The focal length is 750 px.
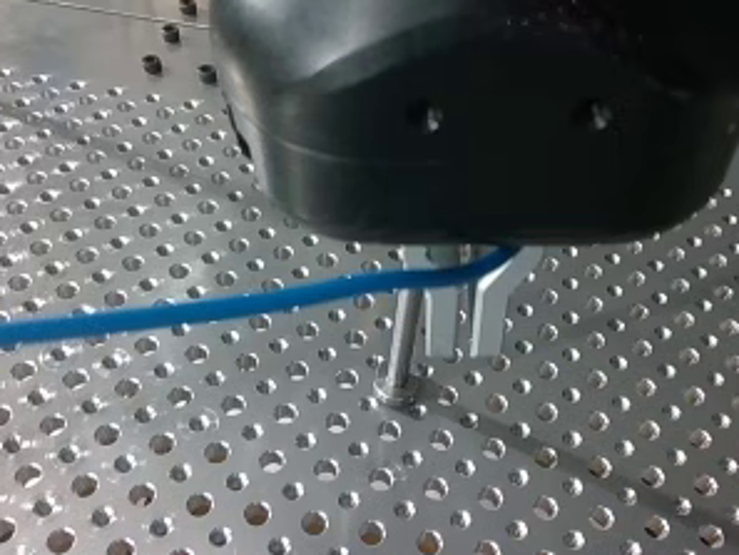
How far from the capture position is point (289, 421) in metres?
0.286

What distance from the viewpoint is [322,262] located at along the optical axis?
1.108 feet

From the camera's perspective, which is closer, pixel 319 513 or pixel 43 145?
pixel 319 513

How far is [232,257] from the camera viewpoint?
0.337m

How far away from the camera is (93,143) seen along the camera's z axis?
37.8cm

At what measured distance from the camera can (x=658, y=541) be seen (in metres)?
0.264

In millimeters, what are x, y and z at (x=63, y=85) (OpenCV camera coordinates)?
(-159, -100, 405)

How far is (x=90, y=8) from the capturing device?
1.481 feet

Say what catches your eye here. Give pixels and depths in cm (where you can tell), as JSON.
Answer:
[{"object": "thin post", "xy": [404, 349], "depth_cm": 27.5}, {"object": "blue cable", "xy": [180, 314]}]

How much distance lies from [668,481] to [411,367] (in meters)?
0.106

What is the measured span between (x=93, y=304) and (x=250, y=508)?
112 mm

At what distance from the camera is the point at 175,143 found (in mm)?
382

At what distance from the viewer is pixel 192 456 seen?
0.274 meters

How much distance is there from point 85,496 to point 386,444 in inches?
4.18

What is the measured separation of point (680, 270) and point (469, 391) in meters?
0.126

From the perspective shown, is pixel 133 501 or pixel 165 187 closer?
pixel 133 501

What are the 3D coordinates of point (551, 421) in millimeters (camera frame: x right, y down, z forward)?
(71, 56, 292)
